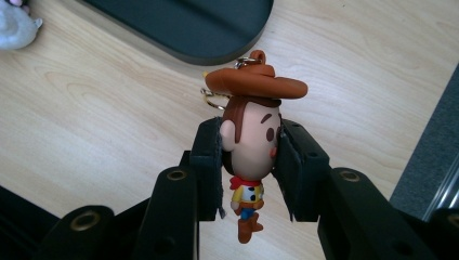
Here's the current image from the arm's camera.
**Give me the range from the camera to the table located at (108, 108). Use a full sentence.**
The table located at (108, 108) is at a depth of 277 millimeters.

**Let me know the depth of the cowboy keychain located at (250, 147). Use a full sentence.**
The cowboy keychain located at (250, 147) appears at a camera distance of 91 millimeters.

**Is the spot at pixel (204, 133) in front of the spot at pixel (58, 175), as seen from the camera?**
Yes

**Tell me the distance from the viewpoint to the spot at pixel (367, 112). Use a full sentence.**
The camera's distance to the spot at pixel (367, 112) comes out to 281 millimeters.

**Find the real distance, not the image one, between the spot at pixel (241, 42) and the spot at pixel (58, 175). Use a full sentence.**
The direct distance between the spot at pixel (241, 42) and the spot at pixel (58, 175) works out to 265 millimeters.

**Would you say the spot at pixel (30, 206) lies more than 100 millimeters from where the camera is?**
Yes

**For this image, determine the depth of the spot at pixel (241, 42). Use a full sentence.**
Measured from the camera, the spot at pixel (241, 42) is 281 millimeters away.

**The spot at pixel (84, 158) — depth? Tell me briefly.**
The depth of the spot at pixel (84, 158) is 274 millimeters.

